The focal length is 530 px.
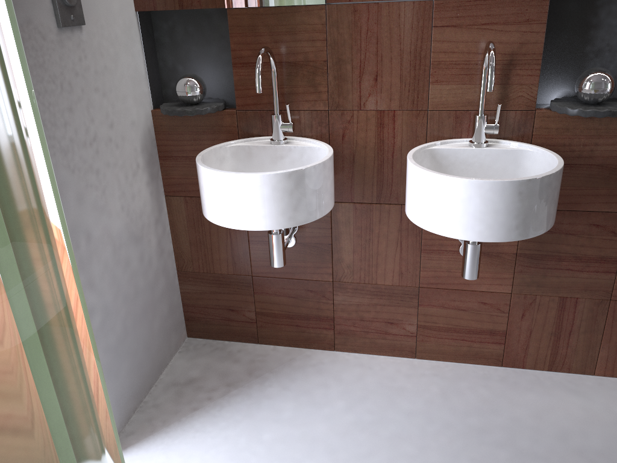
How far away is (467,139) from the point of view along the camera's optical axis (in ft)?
5.47

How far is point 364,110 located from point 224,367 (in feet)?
3.61

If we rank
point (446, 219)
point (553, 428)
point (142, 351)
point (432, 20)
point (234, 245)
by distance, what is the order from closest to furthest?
point (446, 219)
point (432, 20)
point (553, 428)
point (142, 351)
point (234, 245)

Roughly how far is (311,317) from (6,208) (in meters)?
1.86

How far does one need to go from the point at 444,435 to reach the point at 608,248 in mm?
802

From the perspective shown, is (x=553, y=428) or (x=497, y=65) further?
(x=553, y=428)

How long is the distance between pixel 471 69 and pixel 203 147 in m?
0.92

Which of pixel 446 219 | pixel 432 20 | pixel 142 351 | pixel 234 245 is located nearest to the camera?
pixel 446 219

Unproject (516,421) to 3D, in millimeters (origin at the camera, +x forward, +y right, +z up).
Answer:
(1747, 679, -620)

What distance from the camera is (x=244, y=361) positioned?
209 centimetres

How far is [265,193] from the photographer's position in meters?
1.45

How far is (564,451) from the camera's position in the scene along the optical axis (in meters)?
1.63

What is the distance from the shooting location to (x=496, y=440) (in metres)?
1.68

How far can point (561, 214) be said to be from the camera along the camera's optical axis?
172cm

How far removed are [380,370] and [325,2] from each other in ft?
4.24

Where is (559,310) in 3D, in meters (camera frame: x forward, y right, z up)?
(1.85, 0.87, -0.27)

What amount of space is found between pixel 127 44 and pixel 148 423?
1.25 meters

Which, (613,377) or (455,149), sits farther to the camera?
(613,377)

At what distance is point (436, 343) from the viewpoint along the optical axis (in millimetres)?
2011

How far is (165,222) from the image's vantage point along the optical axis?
2015 millimetres

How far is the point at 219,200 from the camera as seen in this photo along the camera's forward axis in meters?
1.50

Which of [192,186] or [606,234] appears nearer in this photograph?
[606,234]

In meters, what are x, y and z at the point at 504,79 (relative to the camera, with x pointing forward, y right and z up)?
(1.59, 0.58, 0.45)
